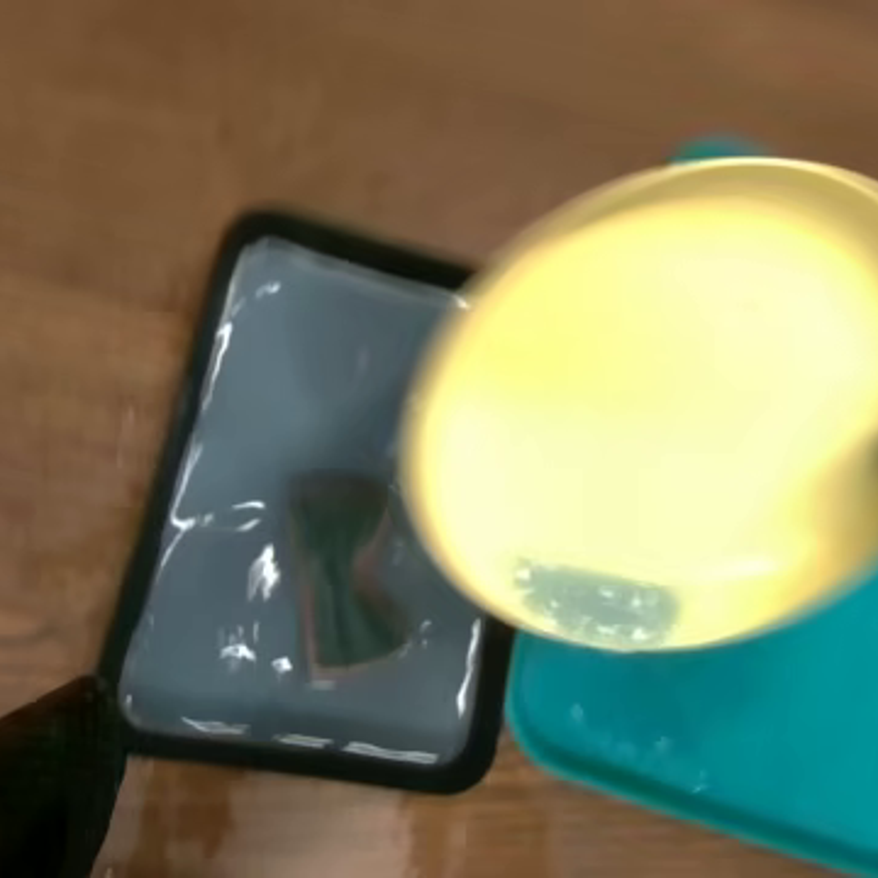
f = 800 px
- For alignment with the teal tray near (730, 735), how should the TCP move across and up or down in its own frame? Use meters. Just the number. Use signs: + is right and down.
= [0.130, 0.283]
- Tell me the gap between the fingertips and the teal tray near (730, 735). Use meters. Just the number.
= 0.410
